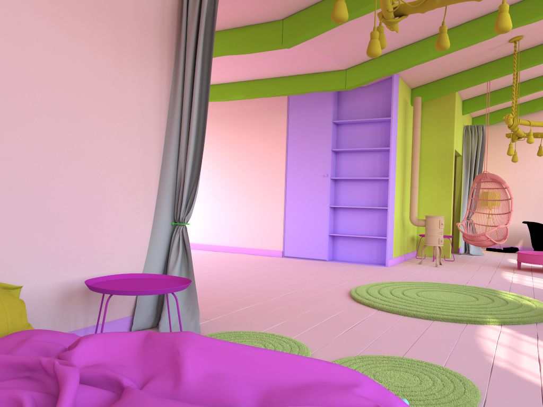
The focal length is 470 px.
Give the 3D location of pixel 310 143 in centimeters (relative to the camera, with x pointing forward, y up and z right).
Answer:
(798, 110, 66)

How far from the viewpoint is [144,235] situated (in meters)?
3.39

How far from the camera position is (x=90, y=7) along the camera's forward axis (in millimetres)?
2909

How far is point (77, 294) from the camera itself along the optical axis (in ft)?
9.49

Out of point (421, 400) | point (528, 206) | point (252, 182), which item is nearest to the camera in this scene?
point (421, 400)

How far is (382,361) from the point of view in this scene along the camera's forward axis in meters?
2.74

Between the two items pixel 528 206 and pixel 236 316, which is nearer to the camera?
pixel 236 316

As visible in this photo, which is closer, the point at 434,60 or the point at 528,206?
the point at 434,60

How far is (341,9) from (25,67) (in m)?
1.78

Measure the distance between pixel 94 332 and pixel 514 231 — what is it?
10909mm

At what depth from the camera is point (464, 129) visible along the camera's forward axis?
10.2 meters

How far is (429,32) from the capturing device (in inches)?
243

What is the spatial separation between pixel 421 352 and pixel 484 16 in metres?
4.81

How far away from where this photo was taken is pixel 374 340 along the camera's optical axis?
10.8 feet

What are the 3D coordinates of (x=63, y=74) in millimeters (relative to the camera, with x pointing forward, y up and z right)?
(2759, 789, -1218)

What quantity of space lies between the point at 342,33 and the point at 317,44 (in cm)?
34

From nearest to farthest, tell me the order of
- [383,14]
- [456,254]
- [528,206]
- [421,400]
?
[421,400] → [383,14] → [456,254] → [528,206]

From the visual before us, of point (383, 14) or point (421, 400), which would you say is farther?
point (383, 14)

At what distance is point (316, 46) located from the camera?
5.92 meters

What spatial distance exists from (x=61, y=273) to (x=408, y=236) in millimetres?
6892

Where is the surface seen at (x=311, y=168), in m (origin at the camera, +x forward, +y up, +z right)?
(7.97, 0.68, 0.67)

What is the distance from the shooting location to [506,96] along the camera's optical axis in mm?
9500

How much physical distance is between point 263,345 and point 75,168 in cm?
160
